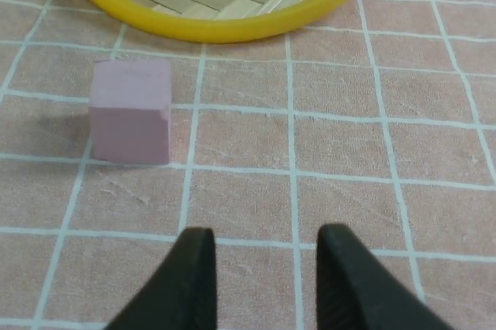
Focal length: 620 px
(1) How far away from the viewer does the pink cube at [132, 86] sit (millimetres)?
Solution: Roughly 268 millimetres.
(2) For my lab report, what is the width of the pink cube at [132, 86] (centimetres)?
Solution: 3.4 centimetres, roughly.
